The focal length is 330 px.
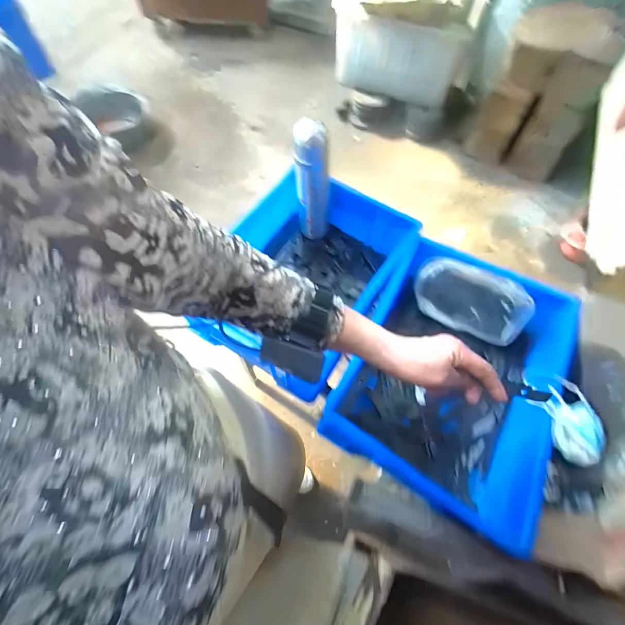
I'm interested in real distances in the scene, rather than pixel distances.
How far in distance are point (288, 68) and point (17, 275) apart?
2619 millimetres

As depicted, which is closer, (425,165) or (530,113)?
(530,113)

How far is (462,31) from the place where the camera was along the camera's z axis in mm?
1511

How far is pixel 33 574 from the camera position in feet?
0.391

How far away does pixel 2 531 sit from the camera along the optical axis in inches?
4.51

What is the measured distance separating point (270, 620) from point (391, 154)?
6.680 ft

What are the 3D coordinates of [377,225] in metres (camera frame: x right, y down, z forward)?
(0.139, -0.186, 0.710)

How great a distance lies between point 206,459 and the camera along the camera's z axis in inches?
6.86

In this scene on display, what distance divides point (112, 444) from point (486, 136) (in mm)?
2121

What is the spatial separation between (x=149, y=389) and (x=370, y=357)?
9.82 inches

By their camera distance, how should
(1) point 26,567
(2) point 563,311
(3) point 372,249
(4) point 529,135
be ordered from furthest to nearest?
(4) point 529,135
(3) point 372,249
(2) point 563,311
(1) point 26,567

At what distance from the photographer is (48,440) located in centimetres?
12.4

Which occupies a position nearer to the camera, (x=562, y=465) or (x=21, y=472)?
(x=21, y=472)

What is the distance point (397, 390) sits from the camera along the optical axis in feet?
2.006

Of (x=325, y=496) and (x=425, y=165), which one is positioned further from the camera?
(x=425, y=165)

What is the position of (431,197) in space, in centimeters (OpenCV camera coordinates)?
(63.5, -61.6, 177.7)

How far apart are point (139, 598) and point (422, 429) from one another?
52.4 cm

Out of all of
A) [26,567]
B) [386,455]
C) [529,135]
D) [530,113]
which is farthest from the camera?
[529,135]

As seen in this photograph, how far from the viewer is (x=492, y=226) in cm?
174.1

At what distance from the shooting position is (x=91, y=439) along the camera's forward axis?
0.440ft

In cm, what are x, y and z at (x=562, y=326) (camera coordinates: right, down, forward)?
(43.4, 2.5, 57.4)

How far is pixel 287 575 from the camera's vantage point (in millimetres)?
477

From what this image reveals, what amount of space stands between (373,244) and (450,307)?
0.738 feet
